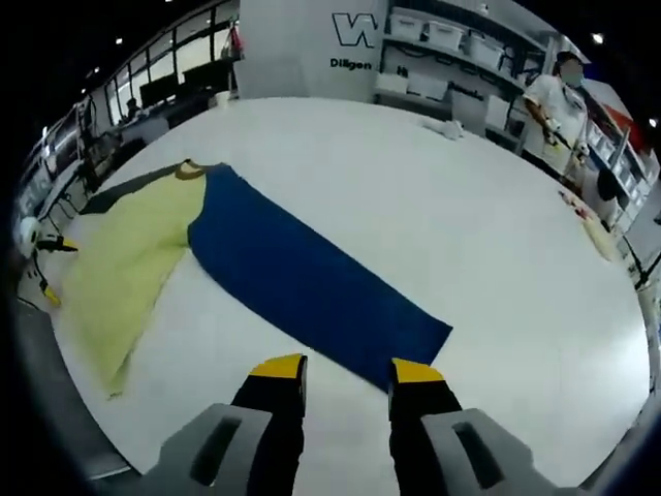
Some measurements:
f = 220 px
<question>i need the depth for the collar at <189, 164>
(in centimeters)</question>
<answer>35.5</answer>
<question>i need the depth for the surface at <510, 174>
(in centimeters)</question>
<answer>50.4</answer>
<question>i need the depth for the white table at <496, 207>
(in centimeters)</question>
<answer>35.2</answer>
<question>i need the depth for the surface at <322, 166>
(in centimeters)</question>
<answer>36.5</answer>
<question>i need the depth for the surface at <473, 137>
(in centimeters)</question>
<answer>68.2</answer>
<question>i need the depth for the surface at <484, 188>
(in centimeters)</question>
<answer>39.4</answer>
